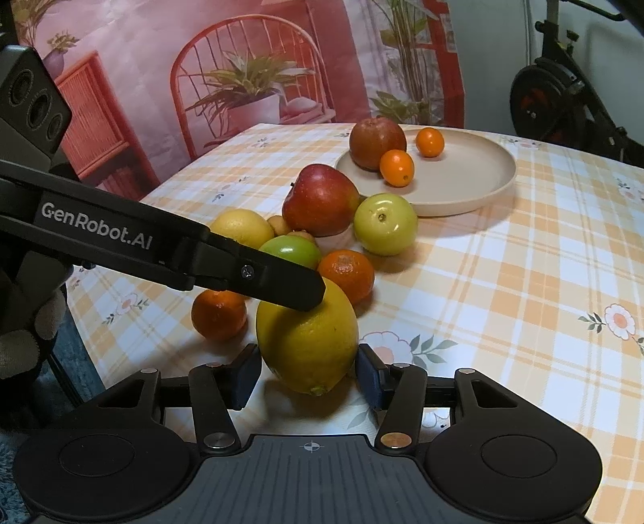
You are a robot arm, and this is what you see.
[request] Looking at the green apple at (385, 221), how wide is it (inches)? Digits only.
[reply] 1.8
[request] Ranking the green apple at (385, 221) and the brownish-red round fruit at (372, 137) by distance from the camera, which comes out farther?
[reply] brownish-red round fruit
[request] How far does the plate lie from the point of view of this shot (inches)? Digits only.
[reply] 10.9
